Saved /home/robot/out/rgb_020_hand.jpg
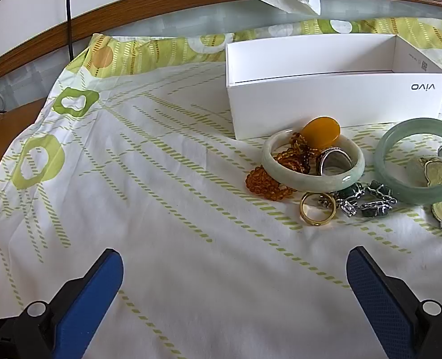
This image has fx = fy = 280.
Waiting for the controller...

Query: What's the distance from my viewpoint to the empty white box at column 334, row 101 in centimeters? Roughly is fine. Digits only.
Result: 18
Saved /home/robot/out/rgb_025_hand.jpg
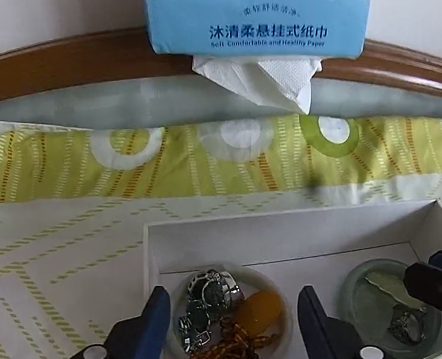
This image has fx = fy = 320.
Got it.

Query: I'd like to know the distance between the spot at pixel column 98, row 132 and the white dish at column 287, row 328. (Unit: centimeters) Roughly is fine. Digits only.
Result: 22
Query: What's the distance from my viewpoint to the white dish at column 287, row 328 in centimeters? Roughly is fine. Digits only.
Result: 15
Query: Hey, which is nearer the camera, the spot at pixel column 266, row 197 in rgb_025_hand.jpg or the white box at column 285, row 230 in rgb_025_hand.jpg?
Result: white box at column 285, row 230 in rgb_025_hand.jpg
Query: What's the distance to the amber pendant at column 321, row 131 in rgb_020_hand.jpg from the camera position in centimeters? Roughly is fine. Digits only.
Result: 18
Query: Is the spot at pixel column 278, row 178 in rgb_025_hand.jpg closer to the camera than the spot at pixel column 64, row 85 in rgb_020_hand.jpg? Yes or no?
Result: Yes
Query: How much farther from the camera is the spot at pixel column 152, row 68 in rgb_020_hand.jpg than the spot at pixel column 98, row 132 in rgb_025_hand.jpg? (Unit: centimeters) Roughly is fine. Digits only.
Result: 7
